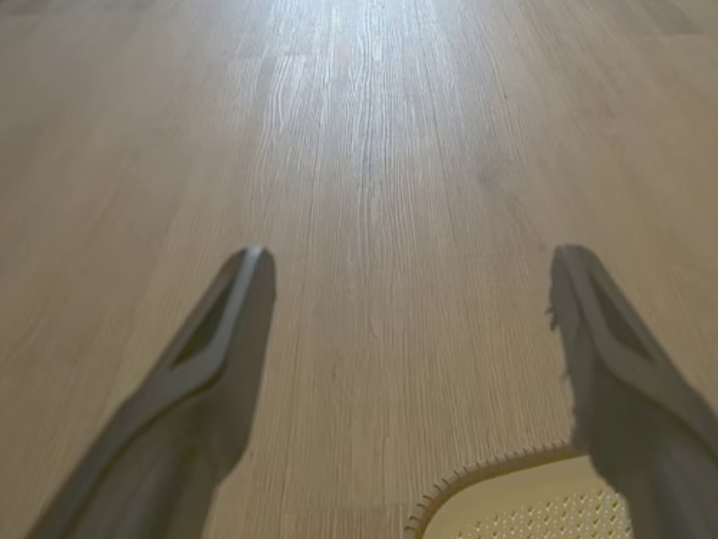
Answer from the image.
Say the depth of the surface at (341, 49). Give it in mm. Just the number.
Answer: 1305
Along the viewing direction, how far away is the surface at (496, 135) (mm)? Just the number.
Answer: 1028
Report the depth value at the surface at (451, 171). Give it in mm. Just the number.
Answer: 971
